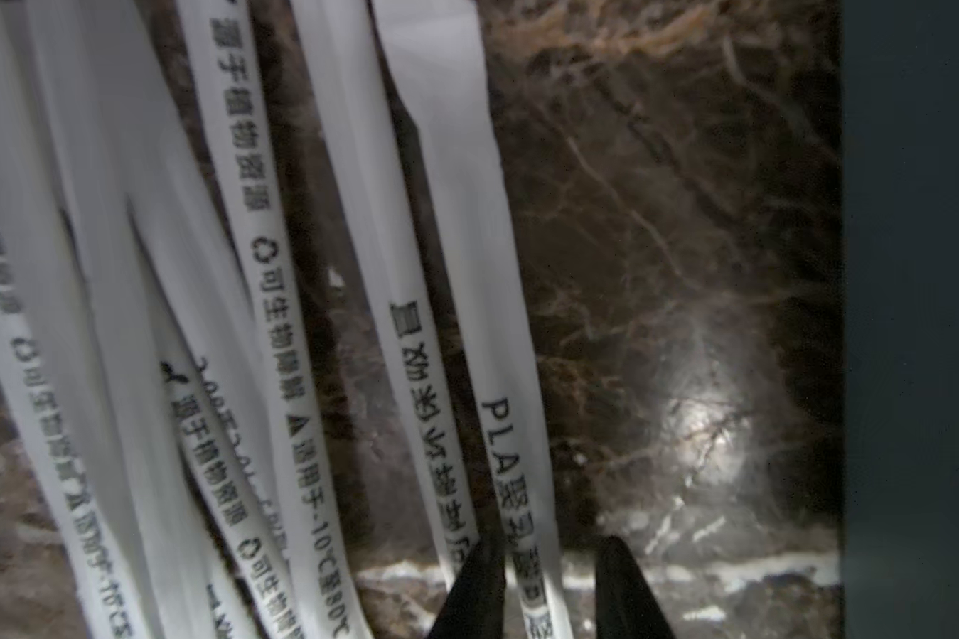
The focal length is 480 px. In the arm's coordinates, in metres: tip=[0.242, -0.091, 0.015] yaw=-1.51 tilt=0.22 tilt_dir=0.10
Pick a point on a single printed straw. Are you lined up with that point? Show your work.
Single printed straw: pixel (505, 433)
Where the gripper would land: (541, 552)
Gap right in the picture ≈ -0.007 m
Gap up in the picture ≈ 0.024 m
Picture right, in the arm's axes = (cos(yaw), sin(yaw)) = (cos(-1.51), sin(-1.51)) = (0.061, -0.998)
Picture up, in the arm's axes = (-sin(yaw), cos(yaw)) = (0.998, 0.061)
Move = gap right × picture right + gap up × picture up = -0.007 × (0.061, -0.998) + 0.024 × (0.998, 0.061) = (0.024, 0.008) m
Target = tip + move = (0.242, -0.091) + (0.024, 0.008) = (0.266, -0.083) m
Distance to move = √(0.024² + 0.008²) = 0.025 m
Lined up (within 0.02 m)? 0.025 ≥ 0.02, so no
